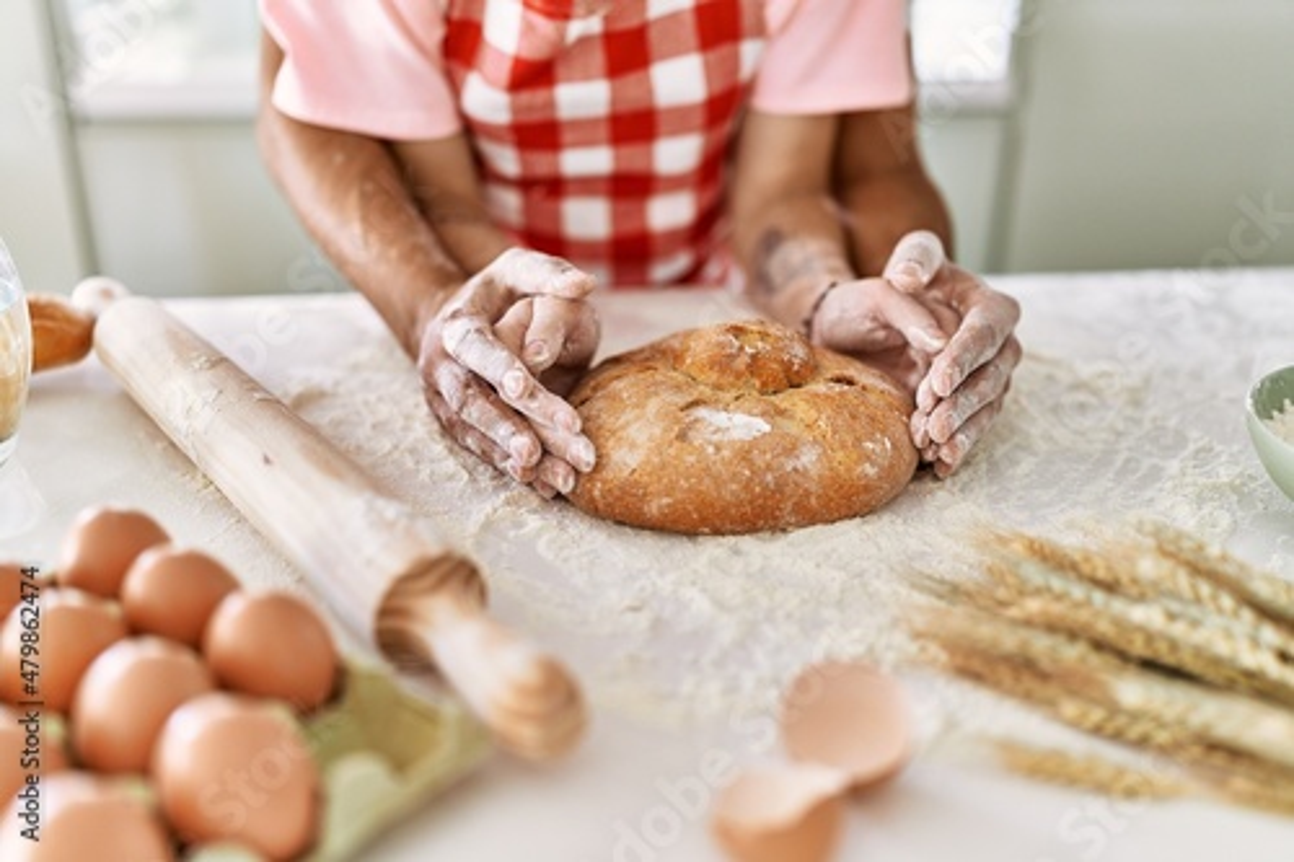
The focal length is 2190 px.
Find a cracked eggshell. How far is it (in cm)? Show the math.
Position in the image: (847, 720)
Edge pixels: (788, 692), (909, 754)
Size in the image = √((909 - 788)² + (754 - 692)²) = 136 px
True size ≈ 5.6 cm
Distance from the camera = focal length × true size / size in the image = 2190 × 5.6 / 136 = 90.2 cm
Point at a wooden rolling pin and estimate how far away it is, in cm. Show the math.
Position in the image: (337, 529)
Edge pixels: (104, 311), (575, 741)
Size in the image = √((575 - 104)² + (741 - 311)²) = 638 px
True size ≈ 28.0 cm
Distance from the camera = focal length × true size / size in the image = 2190 × 28.0 / 638 = 96.1 cm
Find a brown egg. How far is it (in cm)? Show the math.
Position in the image: (133, 700)
Edge pixels: (81, 762), (182, 645)
Size in the image = √((182 - 81)² + (762 - 645)²) = 155 px
True size ≈ 5.8 cm
Distance from the camera = focal length × true size / size in the image = 2190 × 5.8 / 155 = 81.9 cm
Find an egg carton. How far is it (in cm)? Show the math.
Position in the image: (376, 762)
Edge pixels: (187, 860), (456, 702)
Size in the image = √((456 - 187)² + (860 - 702)²) = 312 px
True size ≈ 12.2 cm
Distance from the camera = focal length × true size / size in the image = 2190 × 12.2 / 312 = 85.6 cm
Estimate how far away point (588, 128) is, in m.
1.38
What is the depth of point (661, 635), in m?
0.99
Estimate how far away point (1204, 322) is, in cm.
138.7
